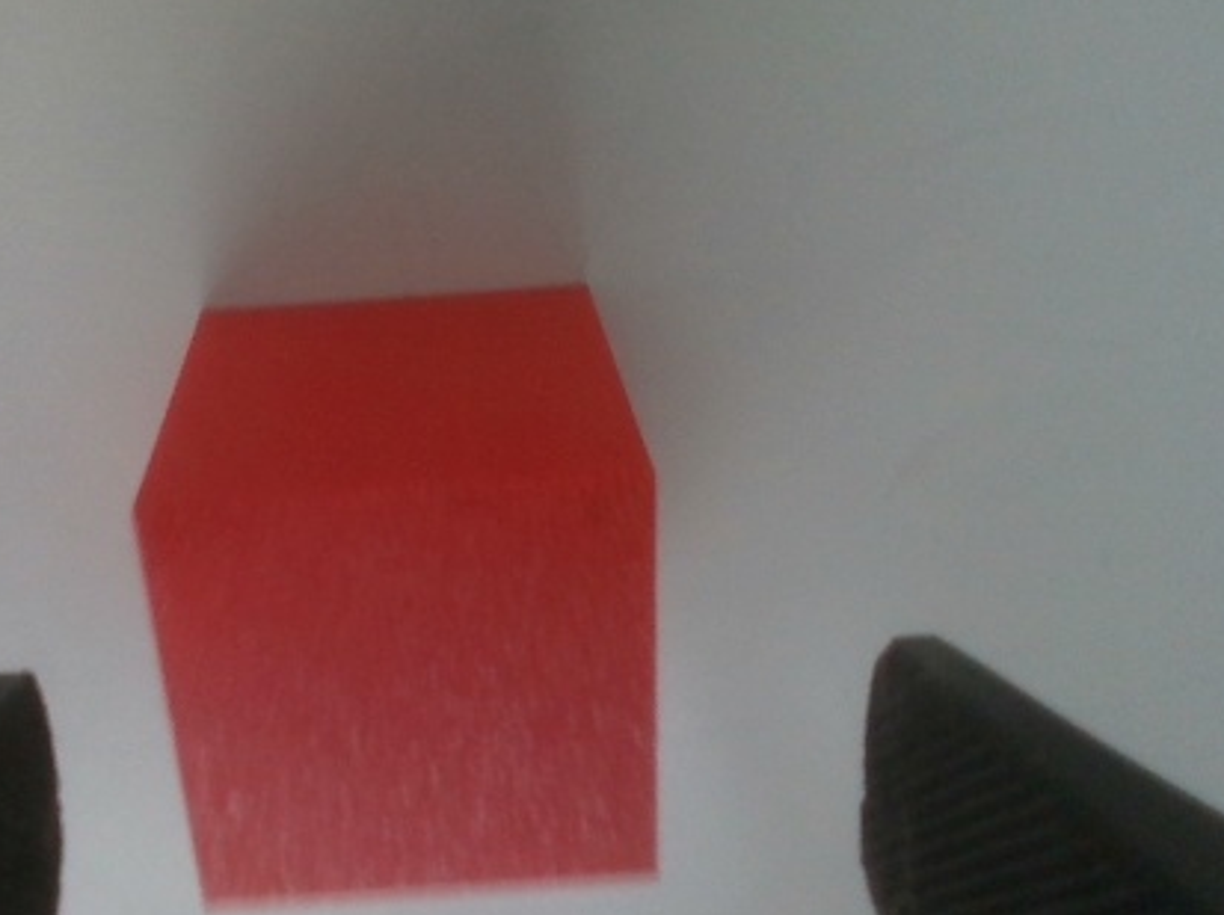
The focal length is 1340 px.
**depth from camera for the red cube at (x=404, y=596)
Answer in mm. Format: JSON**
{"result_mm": 123}

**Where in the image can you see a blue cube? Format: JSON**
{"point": null}

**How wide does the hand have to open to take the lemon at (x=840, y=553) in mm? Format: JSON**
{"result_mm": null}

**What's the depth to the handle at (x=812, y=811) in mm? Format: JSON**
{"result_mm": null}

